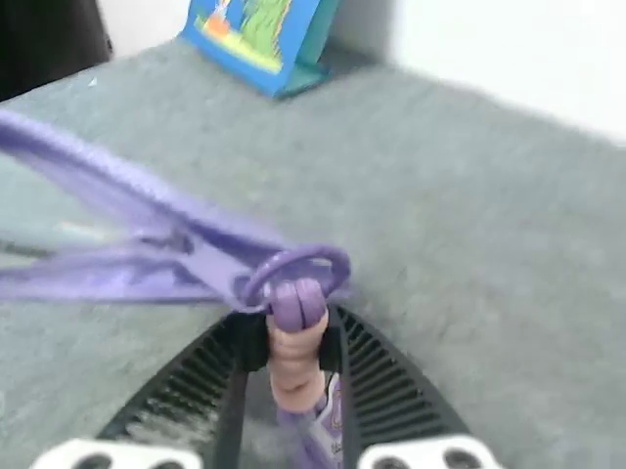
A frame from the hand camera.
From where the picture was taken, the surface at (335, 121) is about 43 cm away.
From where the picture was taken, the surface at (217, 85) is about 49 cm away.
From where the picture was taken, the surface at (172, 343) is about 26 cm away.
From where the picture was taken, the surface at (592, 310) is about 27 cm away.
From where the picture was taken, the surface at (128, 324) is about 27 cm away.
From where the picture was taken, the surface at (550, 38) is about 39 cm away.
